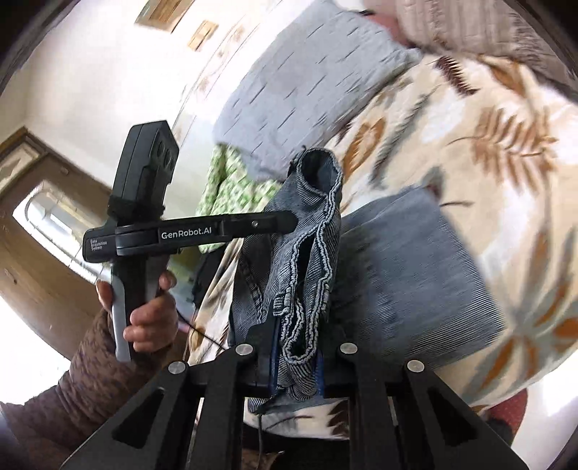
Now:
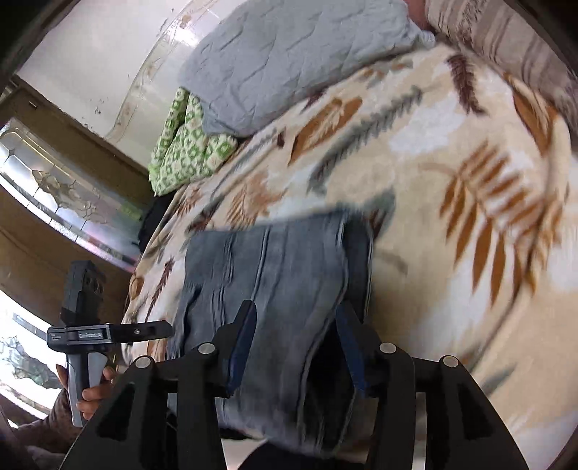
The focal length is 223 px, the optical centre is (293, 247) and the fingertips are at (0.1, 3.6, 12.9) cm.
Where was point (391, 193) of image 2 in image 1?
[437, 165]
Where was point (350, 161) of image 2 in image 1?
[397, 160]
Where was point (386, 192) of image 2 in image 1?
[434, 167]
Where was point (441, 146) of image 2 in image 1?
[458, 124]
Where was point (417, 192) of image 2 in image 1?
[455, 157]
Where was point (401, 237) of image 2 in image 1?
[457, 187]
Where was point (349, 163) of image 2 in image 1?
[397, 161]
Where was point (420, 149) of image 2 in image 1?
[445, 132]
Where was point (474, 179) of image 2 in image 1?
[487, 133]
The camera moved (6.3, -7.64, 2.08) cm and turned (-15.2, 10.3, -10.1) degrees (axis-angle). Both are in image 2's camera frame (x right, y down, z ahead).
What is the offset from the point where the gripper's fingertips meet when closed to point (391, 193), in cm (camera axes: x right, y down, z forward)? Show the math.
In image 1: (437, 165)
Lens distortion: too large to triangulate
Depth by eye ≈ 19.9 cm
Right of the camera ≈ 9.6 cm
Down from the camera ≈ -5.4 cm
From the fingertips = (right, down, depth) - fingertips = (9.6, -5.4, 19.9) - (0.1, 3.6, 12.9) = (9.5, -9.0, 7.0) cm
Would the fingertips close on that exact spot? no
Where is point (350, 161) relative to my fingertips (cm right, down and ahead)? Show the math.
In image 1: (397, 160)
Lens distortion: too large to triangulate
Depth by eye ≈ 26.0 cm
Right of the camera ≈ 7.3 cm
Down from the camera ≈ -10.9 cm
From the fingertips = (right, down, depth) - fingertips = (7.3, -10.9, 26.0) - (0.1, 3.6, 12.9) = (7.2, -14.5, 13.1) cm
Would the fingertips close on that exact spot? no
